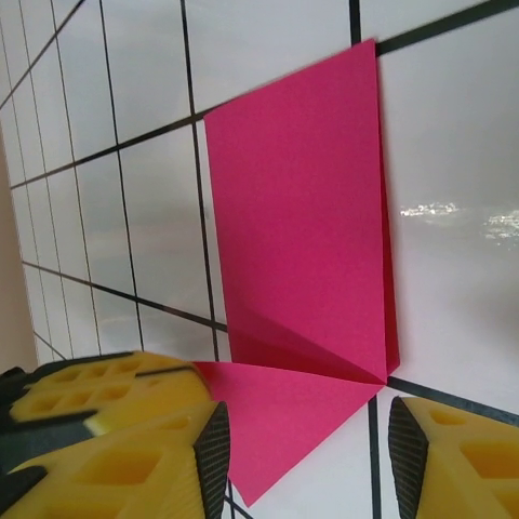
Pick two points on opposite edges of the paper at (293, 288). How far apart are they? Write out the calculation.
Physical size ≈ 14.4 cm
Endpoints: (279, 80), (305, 454)
Size in pixels = sqrt((305 - 279)^2 + (454 - 80)^2) = 375 px
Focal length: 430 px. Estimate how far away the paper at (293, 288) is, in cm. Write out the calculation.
Depth = focal length * physical size / size in pixels = 430 * 14.4 / 375 = 16.5 cm
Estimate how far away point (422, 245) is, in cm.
12.0
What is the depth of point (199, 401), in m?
0.156
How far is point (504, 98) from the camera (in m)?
0.098
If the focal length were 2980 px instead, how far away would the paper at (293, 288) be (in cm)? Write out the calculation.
Depth = focal length * physical size / size in pixels = 2980 * 14.4 / 375 = 114.4 cm
